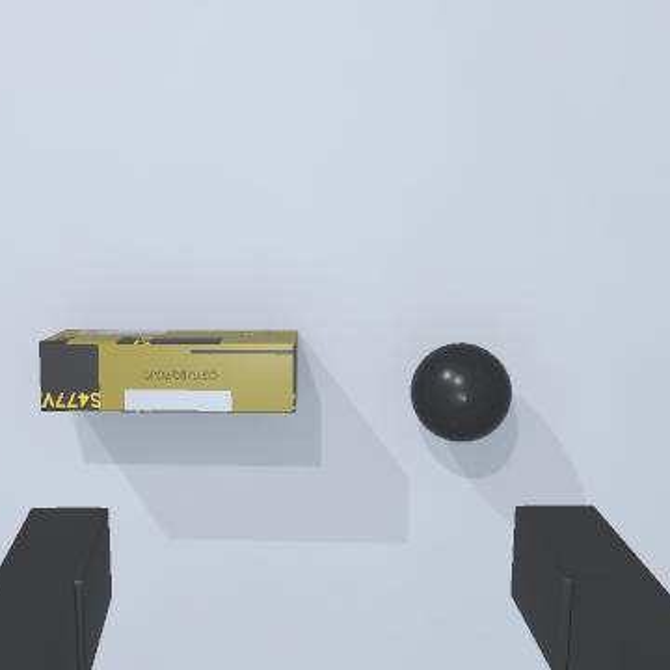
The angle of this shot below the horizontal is 83°.
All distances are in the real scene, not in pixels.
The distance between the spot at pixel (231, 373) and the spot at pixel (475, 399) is 3.7 inches.
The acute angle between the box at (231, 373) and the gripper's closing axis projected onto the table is 0°.
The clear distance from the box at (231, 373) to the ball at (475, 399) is 1.8 inches.
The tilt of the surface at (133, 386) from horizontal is 0°.
